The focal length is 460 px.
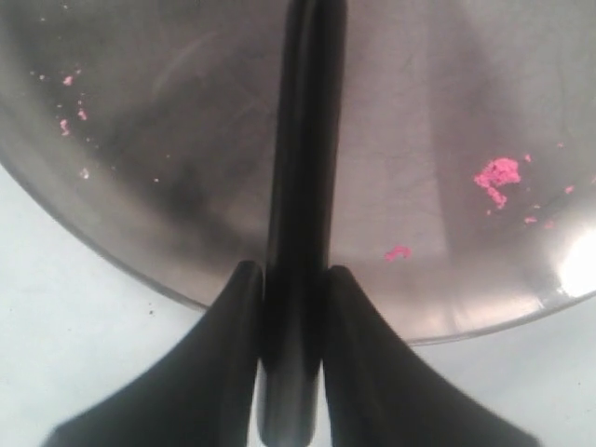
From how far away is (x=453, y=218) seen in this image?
0.15m

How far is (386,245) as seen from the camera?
0.513ft

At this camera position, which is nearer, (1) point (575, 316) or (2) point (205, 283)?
(2) point (205, 283)

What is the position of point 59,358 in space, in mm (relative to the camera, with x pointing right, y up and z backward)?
(-90, -60, -176)

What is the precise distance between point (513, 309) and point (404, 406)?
0.12 meters

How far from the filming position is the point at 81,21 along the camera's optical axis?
124 millimetres

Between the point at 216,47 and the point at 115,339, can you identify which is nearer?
the point at 216,47

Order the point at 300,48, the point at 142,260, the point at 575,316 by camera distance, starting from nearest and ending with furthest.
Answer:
the point at 300,48 → the point at 142,260 → the point at 575,316

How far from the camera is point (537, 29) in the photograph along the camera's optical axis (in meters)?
0.14

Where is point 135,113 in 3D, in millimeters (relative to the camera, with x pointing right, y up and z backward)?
(-47, 26, -133)

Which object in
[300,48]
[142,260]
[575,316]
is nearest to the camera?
[300,48]

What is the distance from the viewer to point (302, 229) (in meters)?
0.11

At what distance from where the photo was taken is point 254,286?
11.2 centimetres

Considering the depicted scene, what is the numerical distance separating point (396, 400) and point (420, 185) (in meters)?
0.09

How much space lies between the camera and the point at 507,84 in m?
0.14

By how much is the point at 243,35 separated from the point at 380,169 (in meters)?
0.06

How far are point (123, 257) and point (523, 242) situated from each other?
0.434ft

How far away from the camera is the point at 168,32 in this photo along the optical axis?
0.416ft

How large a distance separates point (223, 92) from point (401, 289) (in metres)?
0.09

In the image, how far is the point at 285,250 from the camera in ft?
0.38

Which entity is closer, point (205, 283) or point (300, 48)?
point (300, 48)

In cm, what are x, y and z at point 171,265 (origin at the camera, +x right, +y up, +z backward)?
(-3.9, -2.0, -14.4)

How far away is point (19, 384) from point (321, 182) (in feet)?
0.49
